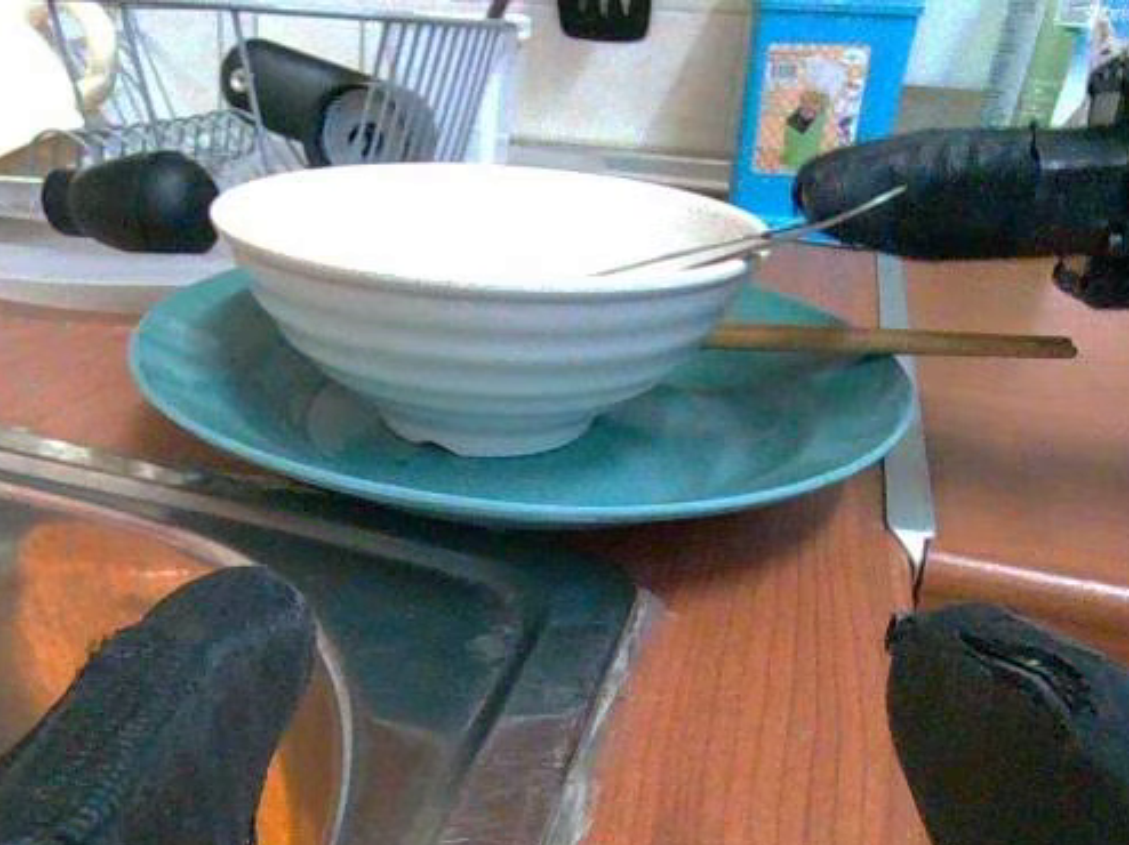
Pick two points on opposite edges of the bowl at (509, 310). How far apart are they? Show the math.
Physical span ≈ 12.0 cm
Endpoints: (261, 303), (717, 317)
Span in the image = √((717 − 261)² + (317 − 303)²) = 456 px
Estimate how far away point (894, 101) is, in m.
0.587
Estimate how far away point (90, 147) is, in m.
0.490
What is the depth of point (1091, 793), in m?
0.068
